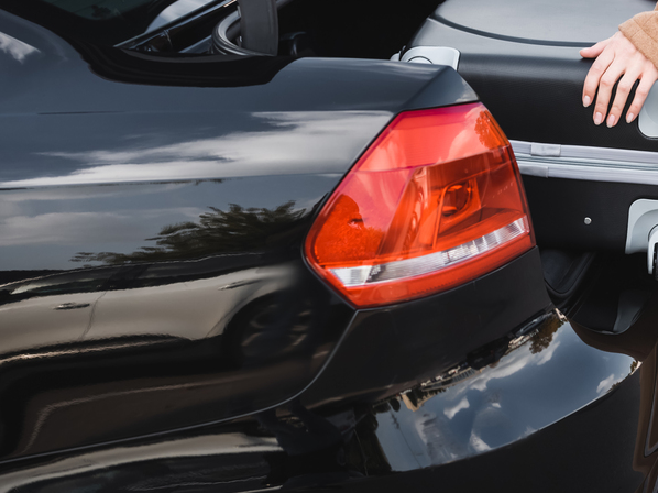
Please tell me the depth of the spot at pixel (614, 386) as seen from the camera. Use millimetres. 2177 mm
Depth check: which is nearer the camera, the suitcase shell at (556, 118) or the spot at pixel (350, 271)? the spot at pixel (350, 271)
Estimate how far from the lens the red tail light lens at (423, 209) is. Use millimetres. 2065 mm
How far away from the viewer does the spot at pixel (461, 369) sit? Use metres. 2.081 m
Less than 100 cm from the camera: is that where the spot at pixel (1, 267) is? no
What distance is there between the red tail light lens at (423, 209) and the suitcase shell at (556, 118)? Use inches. 14.6 in
